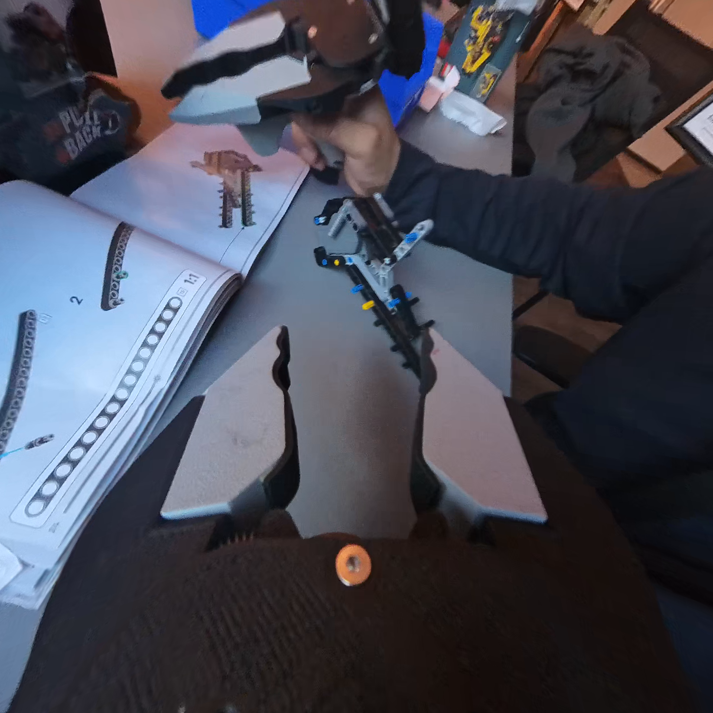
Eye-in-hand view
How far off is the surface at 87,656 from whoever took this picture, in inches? Depth: 1.7 in.
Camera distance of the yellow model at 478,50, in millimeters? Close to 597 mm.
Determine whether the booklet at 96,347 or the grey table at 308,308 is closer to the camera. The booklet is nearer.
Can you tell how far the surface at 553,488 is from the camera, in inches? 2.6 in or so.
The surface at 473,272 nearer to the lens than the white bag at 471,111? yes
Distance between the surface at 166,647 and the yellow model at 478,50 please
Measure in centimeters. Looks like 89.8 cm.
